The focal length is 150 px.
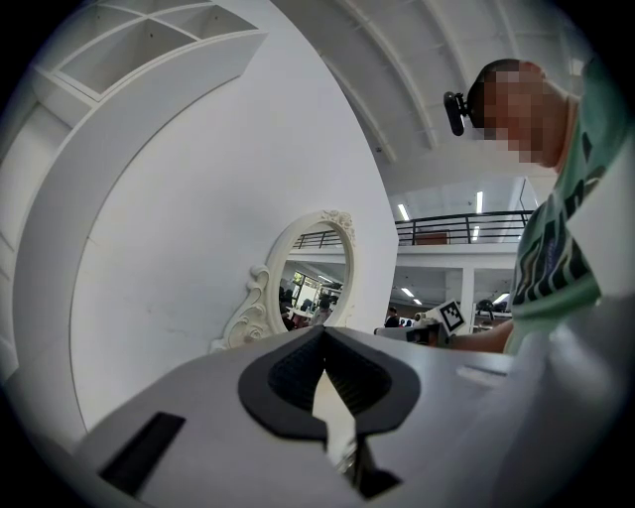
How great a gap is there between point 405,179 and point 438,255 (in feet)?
10.779

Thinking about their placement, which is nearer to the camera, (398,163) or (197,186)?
(197,186)

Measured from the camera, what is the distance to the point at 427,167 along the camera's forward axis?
3.914m

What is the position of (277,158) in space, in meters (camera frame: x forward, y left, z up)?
(0.566, 0.181, 0.409)

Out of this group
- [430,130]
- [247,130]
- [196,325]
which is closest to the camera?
[196,325]

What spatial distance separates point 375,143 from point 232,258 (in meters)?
5.599

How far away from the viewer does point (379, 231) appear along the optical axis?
4.047ft

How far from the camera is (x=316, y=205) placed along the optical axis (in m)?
0.719

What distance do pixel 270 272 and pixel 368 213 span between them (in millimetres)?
888

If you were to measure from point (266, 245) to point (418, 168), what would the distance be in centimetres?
573.3

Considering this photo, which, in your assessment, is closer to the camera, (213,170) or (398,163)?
(213,170)

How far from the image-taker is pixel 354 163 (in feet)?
3.293

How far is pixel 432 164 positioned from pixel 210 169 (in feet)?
19.311

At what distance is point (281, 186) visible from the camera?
0.583 metres

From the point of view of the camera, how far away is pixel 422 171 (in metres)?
4.078

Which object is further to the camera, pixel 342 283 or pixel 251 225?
pixel 342 283

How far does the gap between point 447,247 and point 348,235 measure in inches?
118.31

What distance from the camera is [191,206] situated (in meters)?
0.363

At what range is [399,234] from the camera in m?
3.632

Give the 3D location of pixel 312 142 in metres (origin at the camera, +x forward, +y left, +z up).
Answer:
(0.707, 0.041, 0.608)

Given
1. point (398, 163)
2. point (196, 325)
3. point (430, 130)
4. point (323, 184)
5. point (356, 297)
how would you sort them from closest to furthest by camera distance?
point (196, 325), point (323, 184), point (356, 297), point (430, 130), point (398, 163)

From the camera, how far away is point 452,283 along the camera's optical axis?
2979 mm

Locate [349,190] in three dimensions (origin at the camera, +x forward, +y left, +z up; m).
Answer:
(0.931, -0.197, 0.412)
